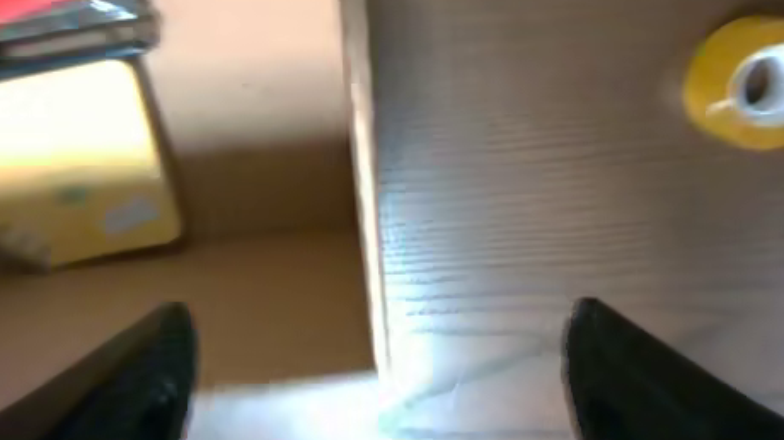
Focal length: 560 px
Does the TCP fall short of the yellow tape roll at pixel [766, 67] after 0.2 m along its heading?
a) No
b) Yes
a
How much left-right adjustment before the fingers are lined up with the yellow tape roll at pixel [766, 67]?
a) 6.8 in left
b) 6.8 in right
b
